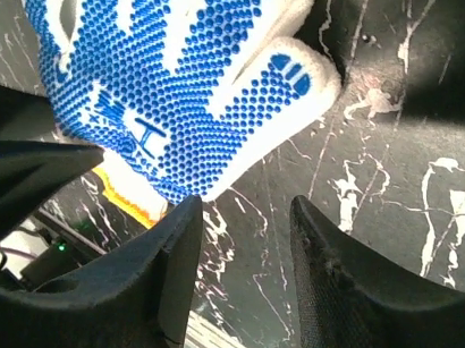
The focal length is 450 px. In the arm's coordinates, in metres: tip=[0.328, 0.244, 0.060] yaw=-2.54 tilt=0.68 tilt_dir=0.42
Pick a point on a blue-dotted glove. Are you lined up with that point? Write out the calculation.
Blue-dotted glove: at (178, 71)
Going straight down, the gripper lands at: (315, 136)
Gap right in the picture: about -0.059 m
Gap up in the picture: about 0.014 m
Picture right, in the arm's axes = (cos(yaw), sin(yaw)) = (cos(-2.54), sin(-2.54)) = (-0.824, -0.566)
Picture up, in the arm's axes = (-sin(yaw), cos(yaw)) = (0.566, -0.824)
Move = gap right * picture right + gap up * picture up = -0.059 * (-0.824, -0.566) + 0.014 * (0.566, -0.824) = (0.057, 0.022) m
Target = tip + move = (0.328, 0.244) + (0.057, 0.022) = (0.385, 0.266) m
Distance to move = sqrt(0.057^2 + 0.022^2) = 0.061 m
Lined up (within 0.02 m)? 0.061 >= 0.02, so no
